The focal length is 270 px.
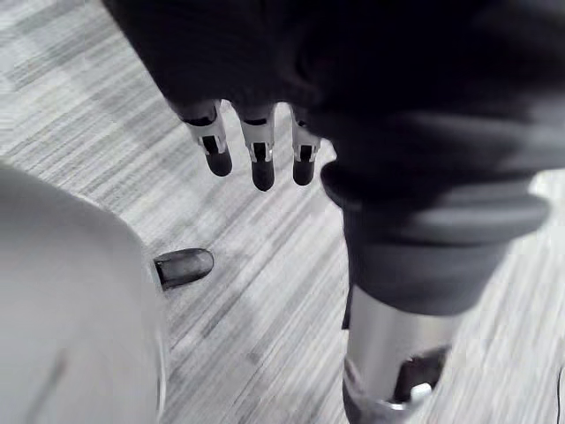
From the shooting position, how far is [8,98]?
0.497m

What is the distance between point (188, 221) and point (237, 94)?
1.737 feet

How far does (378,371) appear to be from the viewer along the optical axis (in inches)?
5.23

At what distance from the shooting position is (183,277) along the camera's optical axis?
20.46 inches

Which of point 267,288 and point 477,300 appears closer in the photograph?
point 477,300

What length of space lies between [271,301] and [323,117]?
0.602m

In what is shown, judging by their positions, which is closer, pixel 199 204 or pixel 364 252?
pixel 364 252

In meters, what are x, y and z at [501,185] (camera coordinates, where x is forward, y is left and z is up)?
(0.060, -0.048, 0.008)

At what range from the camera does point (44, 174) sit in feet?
1.645

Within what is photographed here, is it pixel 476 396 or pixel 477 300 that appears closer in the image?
pixel 477 300

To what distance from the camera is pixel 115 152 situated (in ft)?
1.793

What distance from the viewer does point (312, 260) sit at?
680 mm

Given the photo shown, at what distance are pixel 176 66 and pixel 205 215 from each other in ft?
1.767

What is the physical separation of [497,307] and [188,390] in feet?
3.344

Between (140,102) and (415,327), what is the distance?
676 millimetres

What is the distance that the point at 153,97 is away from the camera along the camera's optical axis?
588 millimetres

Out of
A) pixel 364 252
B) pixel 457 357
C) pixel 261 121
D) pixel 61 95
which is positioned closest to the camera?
pixel 364 252

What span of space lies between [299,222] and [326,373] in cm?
37.9

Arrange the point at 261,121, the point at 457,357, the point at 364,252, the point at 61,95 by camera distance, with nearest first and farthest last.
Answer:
the point at 364,252 < the point at 261,121 < the point at 61,95 < the point at 457,357

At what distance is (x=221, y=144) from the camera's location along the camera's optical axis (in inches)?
6.82

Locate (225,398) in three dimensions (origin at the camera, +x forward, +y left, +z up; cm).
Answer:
(56.2, 13.5, -37.3)

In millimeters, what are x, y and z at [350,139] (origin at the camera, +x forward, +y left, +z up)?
(60, -14, 18)

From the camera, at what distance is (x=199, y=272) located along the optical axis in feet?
1.774
